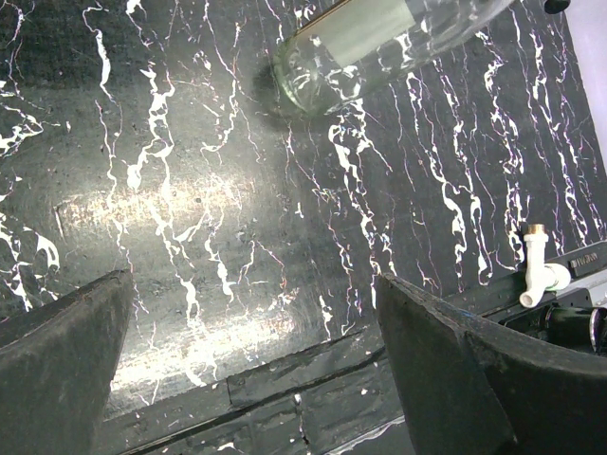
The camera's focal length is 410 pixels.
In camera coordinates, the surface at (376, 232) has a depth of 45.7 centimetres.
In this image, the depth of the surface at (217, 323) is roughly 35.1 centimetres.
Checking the surface at (440, 129) against the surface at (280, 386), the one with less depth is the surface at (280, 386).
Along the camera's viewing axis, the surface at (229, 237) is 36.7 centimetres out.
The distance from the surface at (229, 237) to the surface at (376, 232) is 17.0 centimetres.
Along the camera's viewing axis, the surface at (211, 357) is 34.4 centimetres out.
